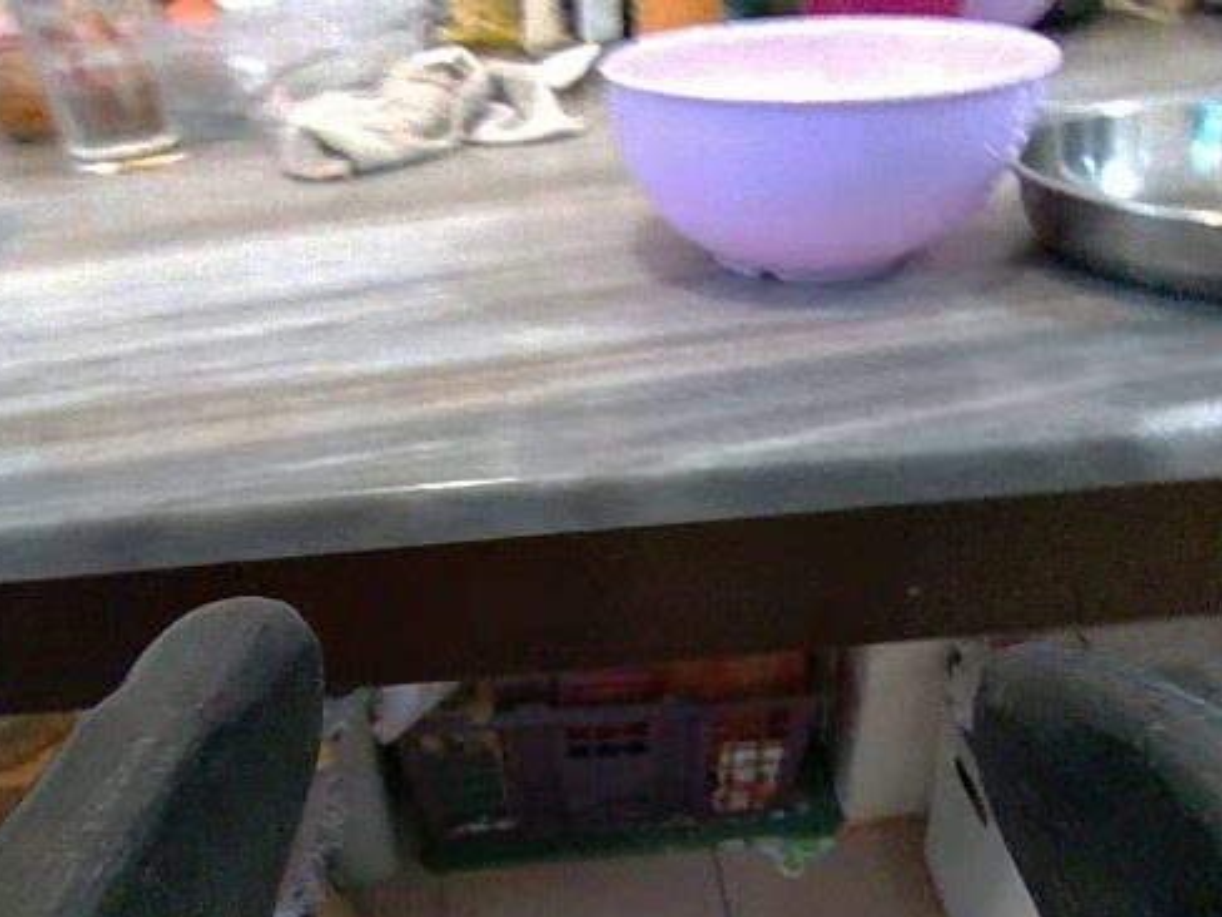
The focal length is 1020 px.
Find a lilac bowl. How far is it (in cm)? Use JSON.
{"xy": [827, 141], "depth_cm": 27.8}
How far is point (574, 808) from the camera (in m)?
1.02
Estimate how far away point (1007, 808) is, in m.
0.10
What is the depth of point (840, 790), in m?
1.06
